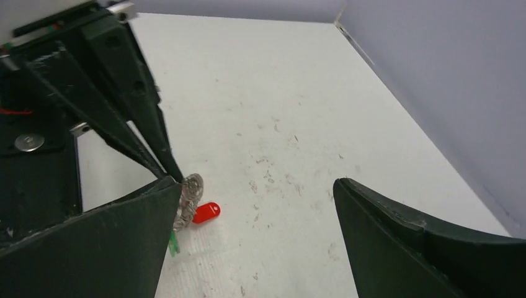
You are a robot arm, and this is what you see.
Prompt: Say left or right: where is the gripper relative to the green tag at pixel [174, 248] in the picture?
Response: right

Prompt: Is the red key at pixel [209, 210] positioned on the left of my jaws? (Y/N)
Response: Y

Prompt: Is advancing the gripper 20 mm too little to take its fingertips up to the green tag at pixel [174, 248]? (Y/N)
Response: Y

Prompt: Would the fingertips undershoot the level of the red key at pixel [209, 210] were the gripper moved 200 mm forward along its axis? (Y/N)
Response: N

